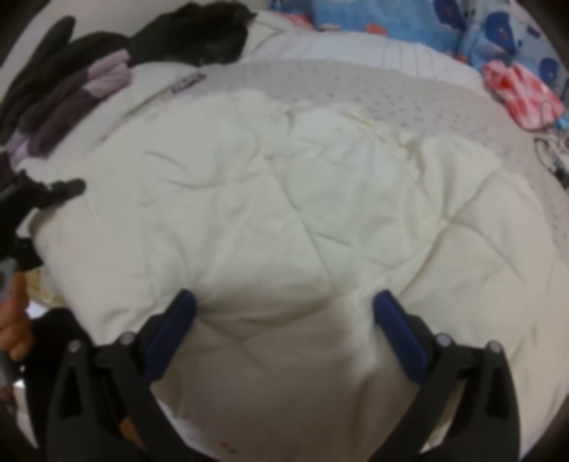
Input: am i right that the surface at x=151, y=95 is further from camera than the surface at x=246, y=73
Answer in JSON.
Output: {"answer": false}
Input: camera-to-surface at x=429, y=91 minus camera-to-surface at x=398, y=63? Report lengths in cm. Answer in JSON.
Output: {"answer_cm": -9.3}
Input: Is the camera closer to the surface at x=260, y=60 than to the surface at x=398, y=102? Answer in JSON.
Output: {"answer": false}
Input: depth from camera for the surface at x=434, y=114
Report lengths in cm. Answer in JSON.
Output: {"answer_cm": 28.6}
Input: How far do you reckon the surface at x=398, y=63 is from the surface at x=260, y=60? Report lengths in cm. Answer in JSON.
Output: {"answer_cm": 43.7}
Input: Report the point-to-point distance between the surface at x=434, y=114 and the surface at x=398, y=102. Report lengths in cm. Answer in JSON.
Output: {"answer_cm": 7.3}
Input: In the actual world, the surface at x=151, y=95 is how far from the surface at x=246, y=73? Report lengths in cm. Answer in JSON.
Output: {"answer_cm": 26.2}
